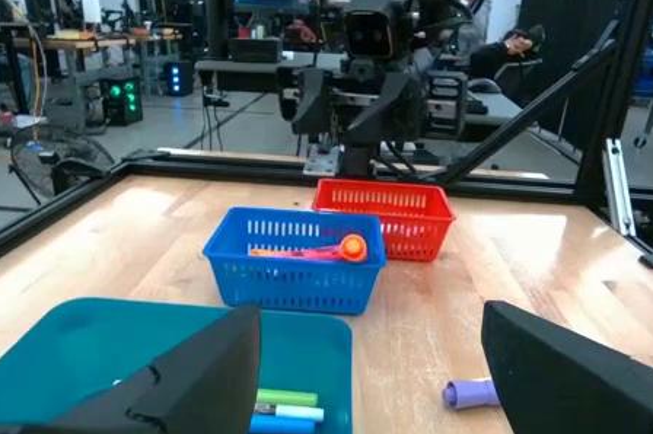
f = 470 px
camera view, up or down, to get the fingers pointed at the green marker located at (267, 396) In my own camera frame, to point at the green marker located at (267, 396) I have to go down.
distance from camera to the green marker located at (267, 396) (cm)? The camera is separated from the green marker located at (267, 396) by 29.5 centimetres.
For a student exercise: find the displacement, in the gripper frame, from the fingertips to the teal bin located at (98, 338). I need it in cm. Relative to the gripper's fingertips, the teal bin is positioned 15.7 centimetres to the left, 11.0 centimetres down and 16.5 centimetres forward.
In which lateral direction, left or right, does the green marker located at (267, 396) sit relative to the gripper? The green marker located at (267, 396) is positioned to the gripper's left.
